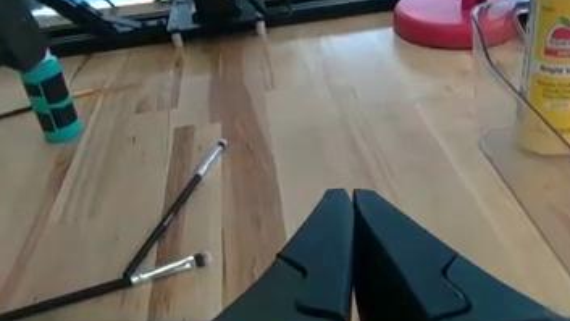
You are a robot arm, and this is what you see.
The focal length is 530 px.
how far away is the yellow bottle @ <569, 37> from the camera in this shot About 33.5 centimetres
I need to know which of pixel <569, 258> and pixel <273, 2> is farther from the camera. Pixel <273, 2>
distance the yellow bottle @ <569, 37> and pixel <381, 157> About 16.0 centimetres
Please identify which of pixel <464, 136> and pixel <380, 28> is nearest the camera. Pixel <464, 136>
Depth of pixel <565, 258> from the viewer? About 31.3 centimetres
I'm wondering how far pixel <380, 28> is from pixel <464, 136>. About 25.5 centimetres
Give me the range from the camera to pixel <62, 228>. About 39.4 centimetres
